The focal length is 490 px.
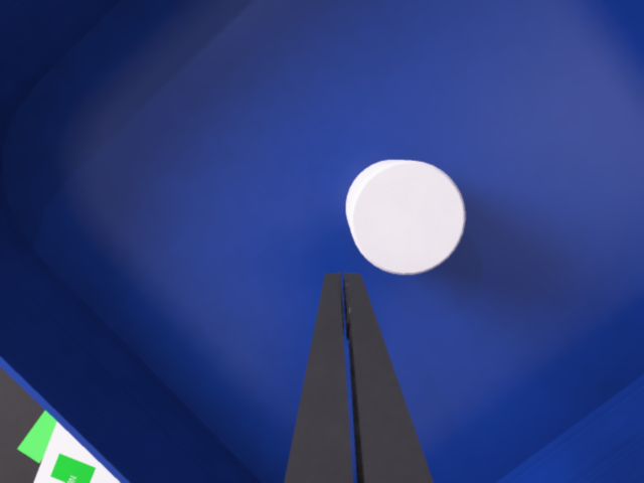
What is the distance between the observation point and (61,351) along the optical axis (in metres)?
0.204

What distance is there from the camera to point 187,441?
0.757 feet

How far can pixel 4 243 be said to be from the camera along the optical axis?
0.722 feet

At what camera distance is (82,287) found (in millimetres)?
239

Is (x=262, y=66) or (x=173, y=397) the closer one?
(x=262, y=66)

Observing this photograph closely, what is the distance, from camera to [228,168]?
22.9 cm

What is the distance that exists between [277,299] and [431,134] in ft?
0.348

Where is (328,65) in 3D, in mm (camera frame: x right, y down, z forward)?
(3, -78, 220)

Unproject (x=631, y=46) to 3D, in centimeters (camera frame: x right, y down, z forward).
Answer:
(13.6, -8.6, 21.8)

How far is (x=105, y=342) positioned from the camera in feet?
0.760

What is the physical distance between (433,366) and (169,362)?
13.1cm

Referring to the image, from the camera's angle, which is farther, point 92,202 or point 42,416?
point 42,416

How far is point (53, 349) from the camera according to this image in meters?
0.201

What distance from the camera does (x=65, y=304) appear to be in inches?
8.97

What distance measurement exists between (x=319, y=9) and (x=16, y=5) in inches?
4.57

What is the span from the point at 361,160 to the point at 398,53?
0.049 metres
